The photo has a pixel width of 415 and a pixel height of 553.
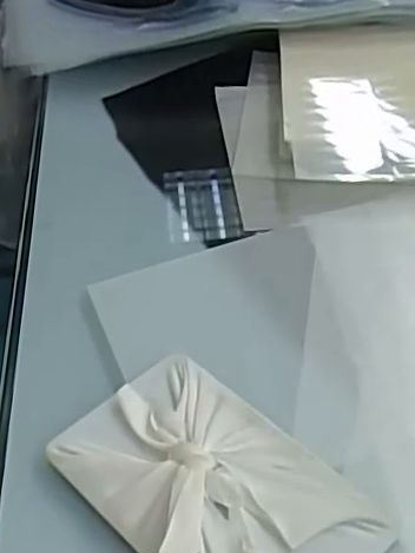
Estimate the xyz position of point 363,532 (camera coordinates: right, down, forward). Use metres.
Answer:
(0.053, 0.086, 0.233)

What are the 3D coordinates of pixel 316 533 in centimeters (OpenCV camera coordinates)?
(3.7, 8.6, 23.2)

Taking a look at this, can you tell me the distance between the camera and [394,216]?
14.09 inches

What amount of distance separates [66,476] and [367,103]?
32.7 cm

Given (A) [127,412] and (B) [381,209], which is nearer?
(A) [127,412]

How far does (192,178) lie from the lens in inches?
19.12

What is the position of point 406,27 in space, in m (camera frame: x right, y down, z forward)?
(0.117, -0.144, 0.450)

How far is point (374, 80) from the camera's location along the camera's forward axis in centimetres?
46.7

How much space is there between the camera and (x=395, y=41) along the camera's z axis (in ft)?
1.480

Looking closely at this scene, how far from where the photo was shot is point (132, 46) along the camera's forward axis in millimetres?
439

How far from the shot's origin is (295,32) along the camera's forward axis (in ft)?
1.465

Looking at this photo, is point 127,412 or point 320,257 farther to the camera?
point 320,257

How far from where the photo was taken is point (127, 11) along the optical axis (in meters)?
0.438

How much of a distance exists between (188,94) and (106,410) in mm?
255

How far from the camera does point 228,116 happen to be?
1.488 feet

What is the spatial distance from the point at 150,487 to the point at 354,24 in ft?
1.044

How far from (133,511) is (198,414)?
46mm

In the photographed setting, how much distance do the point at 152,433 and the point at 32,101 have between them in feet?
2.362

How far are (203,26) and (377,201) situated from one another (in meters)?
0.156

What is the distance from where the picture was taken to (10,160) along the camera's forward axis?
3.273ft
